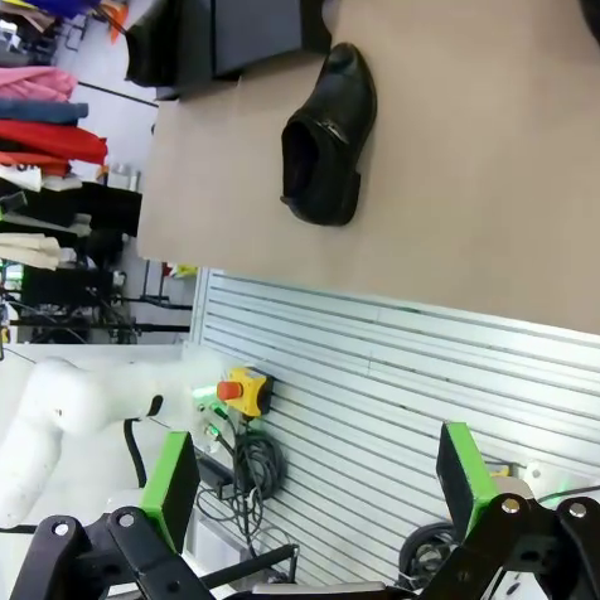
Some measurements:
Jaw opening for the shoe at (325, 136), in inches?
roughly 4.2 inches
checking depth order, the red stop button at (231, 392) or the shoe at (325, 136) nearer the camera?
the shoe
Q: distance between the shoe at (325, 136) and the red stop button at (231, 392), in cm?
roughly 50.6 centimeters
